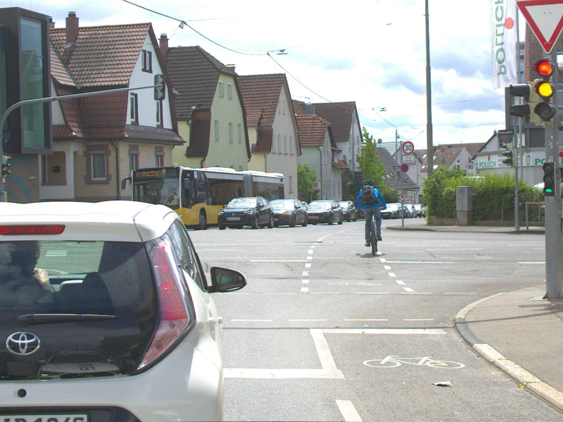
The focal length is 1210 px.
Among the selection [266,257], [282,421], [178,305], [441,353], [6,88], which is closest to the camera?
[178,305]

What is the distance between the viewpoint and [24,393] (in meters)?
4.81

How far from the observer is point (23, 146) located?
5161 centimetres

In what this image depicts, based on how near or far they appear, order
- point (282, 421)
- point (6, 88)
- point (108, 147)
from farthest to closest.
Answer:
1. point (108, 147)
2. point (6, 88)
3. point (282, 421)

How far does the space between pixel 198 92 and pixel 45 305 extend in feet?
235

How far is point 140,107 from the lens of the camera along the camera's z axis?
206 feet

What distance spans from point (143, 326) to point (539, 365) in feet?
21.1

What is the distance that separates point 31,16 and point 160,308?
48541mm

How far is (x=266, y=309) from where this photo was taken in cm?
1577

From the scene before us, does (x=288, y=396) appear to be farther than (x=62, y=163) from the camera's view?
No

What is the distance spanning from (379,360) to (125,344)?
6507mm

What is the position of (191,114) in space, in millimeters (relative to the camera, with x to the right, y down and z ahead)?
(-5638, -5983, 75142)

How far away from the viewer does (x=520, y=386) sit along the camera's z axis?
9.81 meters

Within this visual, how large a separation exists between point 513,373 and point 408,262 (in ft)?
53.5

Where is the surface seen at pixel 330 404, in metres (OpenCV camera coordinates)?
(0.35, 1.39, 8.73)

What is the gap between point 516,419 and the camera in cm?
832

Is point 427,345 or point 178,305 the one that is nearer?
point 178,305

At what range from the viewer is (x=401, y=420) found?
8339 millimetres

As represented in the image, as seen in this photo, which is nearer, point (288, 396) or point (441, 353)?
point (288, 396)

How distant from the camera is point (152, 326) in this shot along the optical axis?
4.90m

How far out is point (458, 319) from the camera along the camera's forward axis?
49.0 feet

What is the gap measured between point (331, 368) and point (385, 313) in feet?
16.2

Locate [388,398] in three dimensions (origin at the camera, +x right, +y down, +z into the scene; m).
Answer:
(0.81, 1.41, 9.12)
